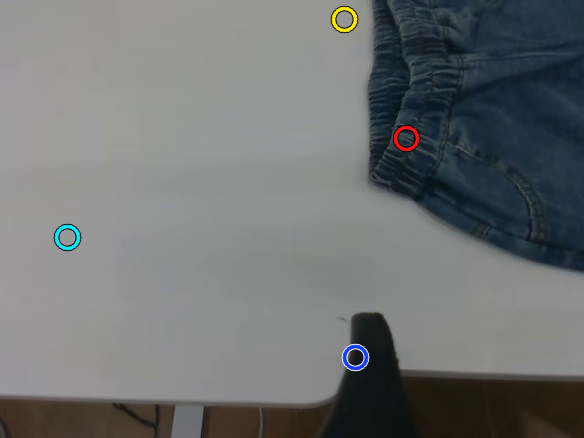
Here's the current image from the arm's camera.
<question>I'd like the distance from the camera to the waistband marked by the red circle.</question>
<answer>0.442 m</answer>
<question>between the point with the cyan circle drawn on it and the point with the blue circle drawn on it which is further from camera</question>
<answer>the point with the cyan circle drawn on it</answer>
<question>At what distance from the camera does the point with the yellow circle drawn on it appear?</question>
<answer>0.561 m</answer>
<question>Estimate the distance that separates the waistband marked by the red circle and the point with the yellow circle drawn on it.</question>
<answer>0.185 m</answer>
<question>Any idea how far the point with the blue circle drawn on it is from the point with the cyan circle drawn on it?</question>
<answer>0.389 m</answer>
